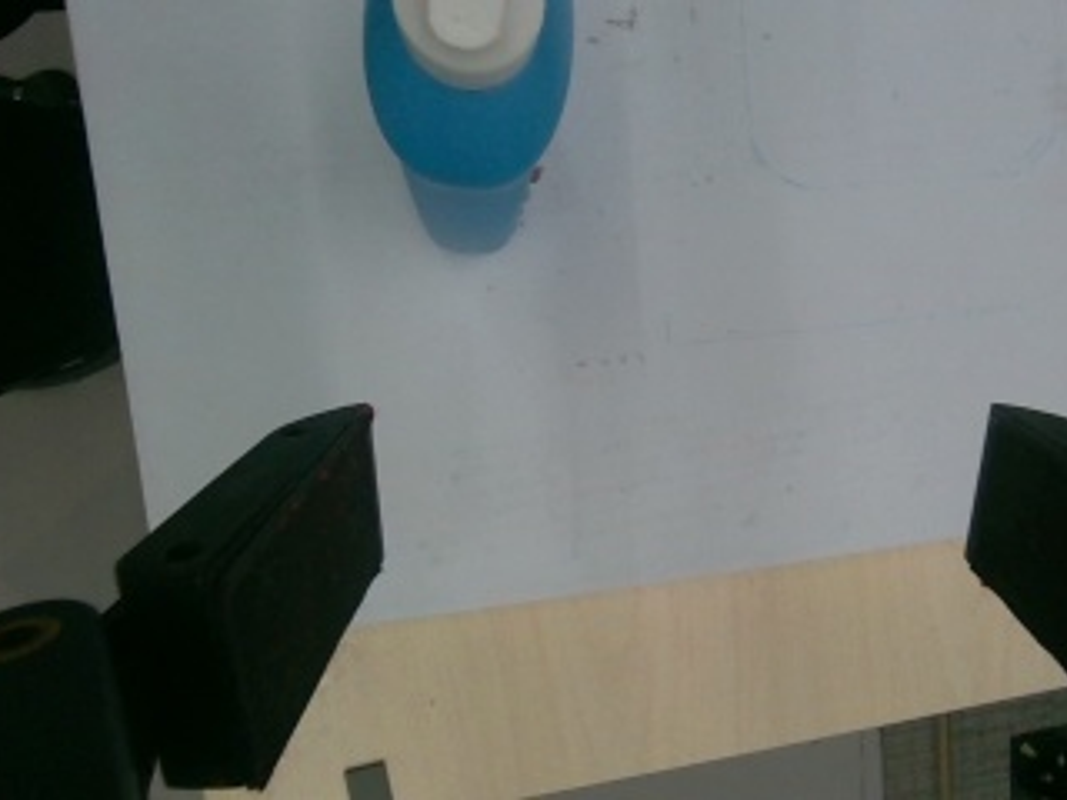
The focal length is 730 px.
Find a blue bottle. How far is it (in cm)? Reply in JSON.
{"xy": [468, 58], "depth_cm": 15.5}
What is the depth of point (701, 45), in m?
0.35
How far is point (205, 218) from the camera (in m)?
0.32
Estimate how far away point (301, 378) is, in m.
0.34
